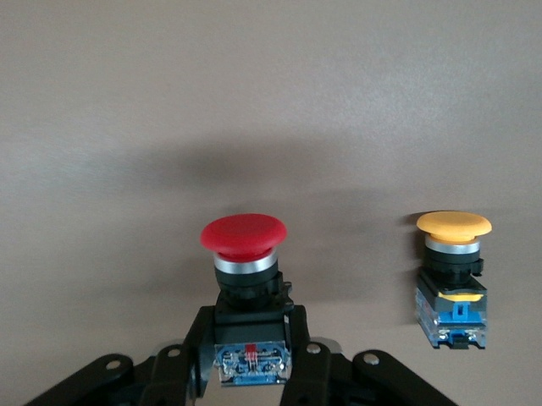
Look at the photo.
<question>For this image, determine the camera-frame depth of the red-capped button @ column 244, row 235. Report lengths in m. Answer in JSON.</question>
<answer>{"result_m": 0.139}</answer>
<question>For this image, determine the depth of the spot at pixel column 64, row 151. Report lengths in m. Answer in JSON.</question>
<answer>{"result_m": 0.222}</answer>
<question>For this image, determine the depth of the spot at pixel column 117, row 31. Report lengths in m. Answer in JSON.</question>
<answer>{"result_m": 0.202}</answer>
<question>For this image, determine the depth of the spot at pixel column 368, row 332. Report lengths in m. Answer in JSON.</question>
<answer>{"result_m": 0.228}</answer>
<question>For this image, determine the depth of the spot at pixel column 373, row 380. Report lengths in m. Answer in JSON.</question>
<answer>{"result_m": 0.099}</answer>
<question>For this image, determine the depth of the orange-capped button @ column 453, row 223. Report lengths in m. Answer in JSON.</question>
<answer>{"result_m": 0.185}</answer>
